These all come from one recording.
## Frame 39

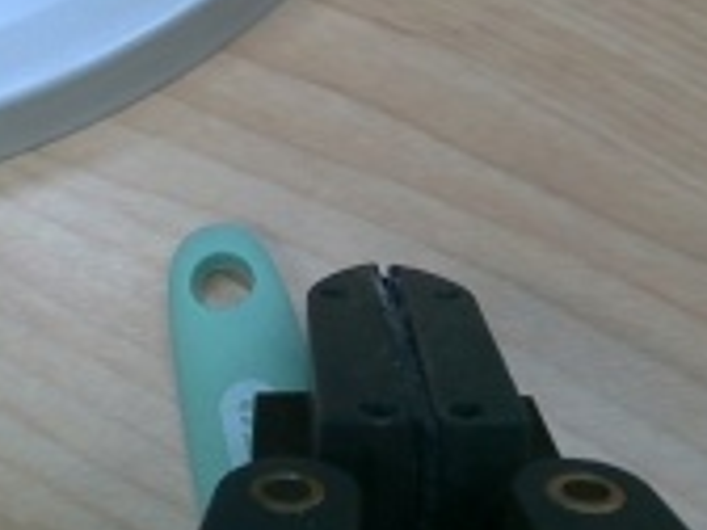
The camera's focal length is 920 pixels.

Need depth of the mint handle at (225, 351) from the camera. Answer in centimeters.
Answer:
approx. 11.7 cm
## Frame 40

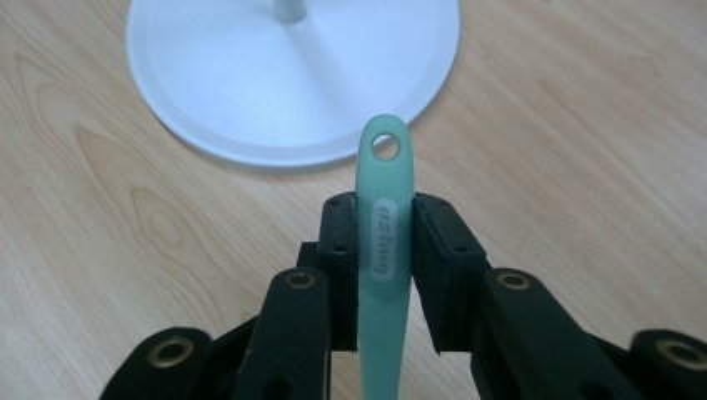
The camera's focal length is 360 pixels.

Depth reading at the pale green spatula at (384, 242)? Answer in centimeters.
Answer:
approx. 10.3 cm
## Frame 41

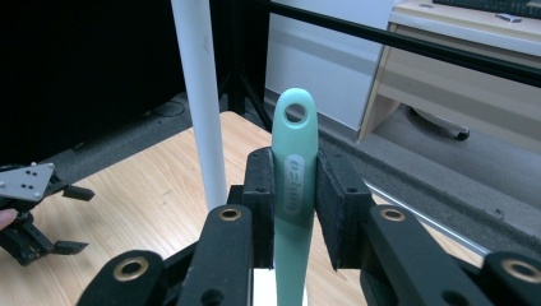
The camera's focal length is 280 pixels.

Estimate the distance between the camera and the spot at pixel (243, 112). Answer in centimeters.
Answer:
approx. 181.0 cm
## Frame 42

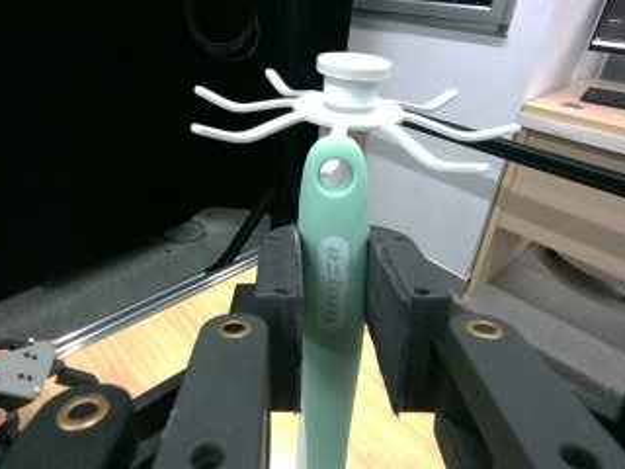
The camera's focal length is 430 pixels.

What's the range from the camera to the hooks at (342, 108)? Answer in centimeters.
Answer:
approx. 14.7 cm
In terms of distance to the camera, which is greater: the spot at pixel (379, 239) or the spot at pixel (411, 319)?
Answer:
the spot at pixel (379, 239)
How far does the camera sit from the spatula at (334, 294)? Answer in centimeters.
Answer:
approx. 10.8 cm
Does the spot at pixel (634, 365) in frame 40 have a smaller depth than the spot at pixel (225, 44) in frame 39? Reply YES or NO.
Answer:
YES
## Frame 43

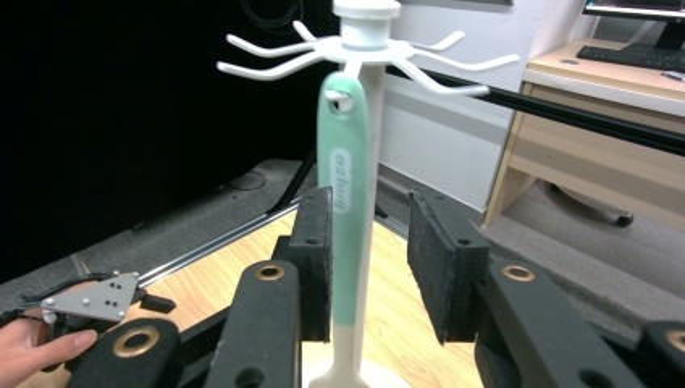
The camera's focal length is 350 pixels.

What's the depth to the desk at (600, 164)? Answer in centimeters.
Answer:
approx. 119.9 cm
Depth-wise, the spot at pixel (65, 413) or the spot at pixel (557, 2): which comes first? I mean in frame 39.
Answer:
the spot at pixel (65, 413)
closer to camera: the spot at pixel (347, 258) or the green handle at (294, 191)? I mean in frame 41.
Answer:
the spot at pixel (347, 258)
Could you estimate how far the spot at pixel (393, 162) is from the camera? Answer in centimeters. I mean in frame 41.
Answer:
approx. 152.0 cm
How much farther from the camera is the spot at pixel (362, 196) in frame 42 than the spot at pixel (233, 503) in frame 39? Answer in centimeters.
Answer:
2.9 cm
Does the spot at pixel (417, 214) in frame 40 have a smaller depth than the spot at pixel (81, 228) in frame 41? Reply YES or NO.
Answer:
YES
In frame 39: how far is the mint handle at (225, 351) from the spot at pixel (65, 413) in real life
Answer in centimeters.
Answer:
approx. 2.2 cm
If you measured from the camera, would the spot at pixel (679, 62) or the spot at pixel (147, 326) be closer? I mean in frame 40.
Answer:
the spot at pixel (147, 326)
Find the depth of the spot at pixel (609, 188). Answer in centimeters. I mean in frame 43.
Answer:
approx. 120.9 cm
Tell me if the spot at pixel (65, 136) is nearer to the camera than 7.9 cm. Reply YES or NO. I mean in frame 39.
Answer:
NO
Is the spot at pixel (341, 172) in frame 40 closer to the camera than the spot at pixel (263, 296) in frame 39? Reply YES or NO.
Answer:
NO
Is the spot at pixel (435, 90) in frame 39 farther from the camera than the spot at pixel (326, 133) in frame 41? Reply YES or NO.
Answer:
NO
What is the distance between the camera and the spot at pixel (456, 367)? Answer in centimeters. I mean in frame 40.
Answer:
approx. 17.8 cm
